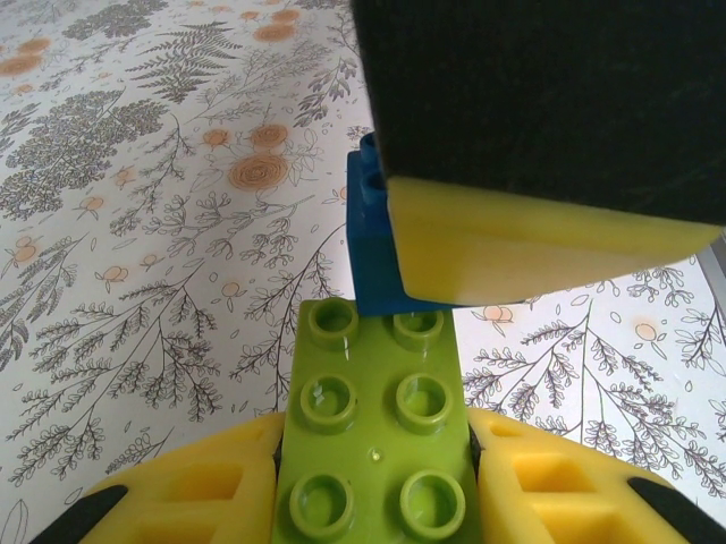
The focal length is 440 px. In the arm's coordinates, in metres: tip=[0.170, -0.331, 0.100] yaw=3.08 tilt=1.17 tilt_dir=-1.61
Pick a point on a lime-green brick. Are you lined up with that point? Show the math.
Lime-green brick: at (369, 397)
Going straight down, the gripper lands at: (375, 434)
Error right in the image ~ 0.001 m
Error up in the image ~ -0.001 m
Image right, in the arm's axes = (cos(yaw), sin(yaw)) = (cos(3.08), sin(3.08)) = (-0.998, 0.062)
Image up, in the arm's axes = (-sin(yaw), cos(yaw)) = (-0.062, -0.998)
Move = error right * image right + error up * image up = 0.001 * (-0.998, 0.062) + (-0.001) * (-0.062, -0.998) = (-0.001, 0.001) m
New position = tip + move = (0.170, -0.331) + (-0.001, 0.001) = (0.169, -0.330) m
Length of the move = sqrt((-0.001)**2 + 0.001**2) = 0.001 m
Lined up (within 0.02 m)? 0.001 < 0.02, so yes
